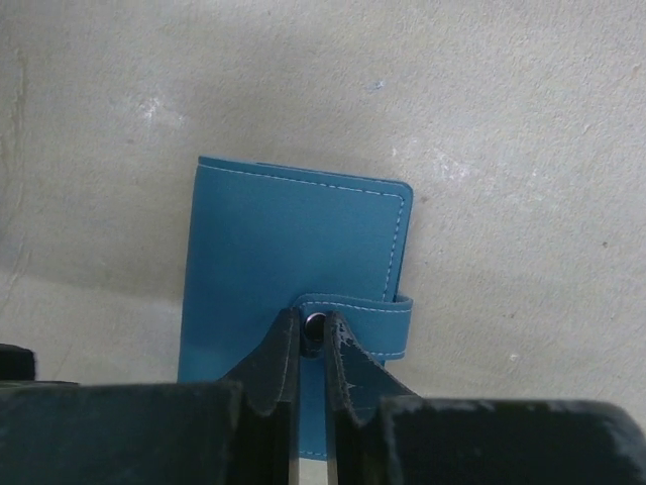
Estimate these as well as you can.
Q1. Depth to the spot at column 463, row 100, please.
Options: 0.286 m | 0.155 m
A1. 0.155 m

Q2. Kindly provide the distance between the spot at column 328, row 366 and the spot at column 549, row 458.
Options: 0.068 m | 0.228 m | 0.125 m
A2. 0.068 m

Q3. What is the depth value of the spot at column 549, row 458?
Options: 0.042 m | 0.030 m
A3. 0.030 m

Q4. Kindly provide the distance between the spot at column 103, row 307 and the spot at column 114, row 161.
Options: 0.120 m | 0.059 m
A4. 0.059 m

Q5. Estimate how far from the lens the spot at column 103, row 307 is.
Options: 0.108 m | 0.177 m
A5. 0.177 m

